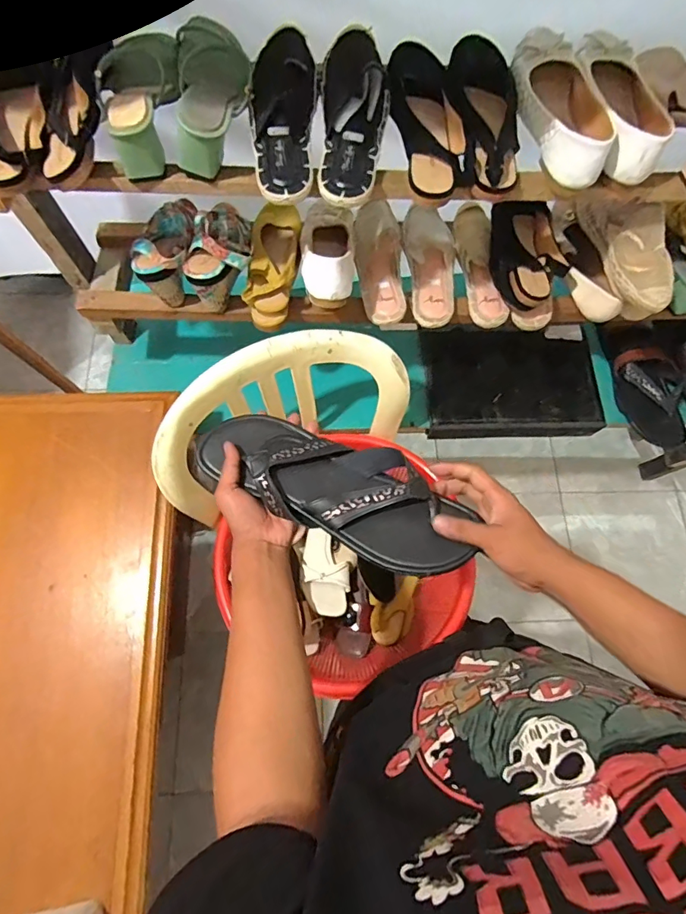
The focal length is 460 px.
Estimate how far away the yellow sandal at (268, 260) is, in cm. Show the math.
Edges: (281, 205), (262, 331)
Physical size parallel to the image plane ~ 20.5 cm
Size in the image = sqrt((281 - 262)**2 + (331 - 205)**2) = 127 px
Distance from the camera = focal length * physical size / size in the image = 460 * 20.5 / 127 = 74.3 cm
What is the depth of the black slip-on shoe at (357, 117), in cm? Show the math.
Edges: (357, 26), (350, 207)
Physical size parallel to the image plane ~ 21.7 cm
Size in the image = sqrt((357 - 350)**2 + (207 - 26)**2) = 181 px
Distance from the camera = focal length * physical size / size in the image = 460 * 21.7 / 181 = 55.1 cm
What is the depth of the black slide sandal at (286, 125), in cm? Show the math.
Edges: (283, 26), (283, 204)
Physical size parallel to the image plane ~ 21.2 cm
Size in the image = 204 - 26 = 178 px
Distance from the camera = focal length * physical size / size in the image = 460 * 21.2 / 178 = 54.8 cm
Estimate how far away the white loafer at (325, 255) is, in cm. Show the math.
Edges: (323, 200), (323, 309)
Physical size parallel to the image plane ~ 17.1 cm
Size in the image = 309 - 200 = 109 px
Distance from the camera = focal length * physical size / size in the image = 460 * 17.1 / 109 = 72.2 cm
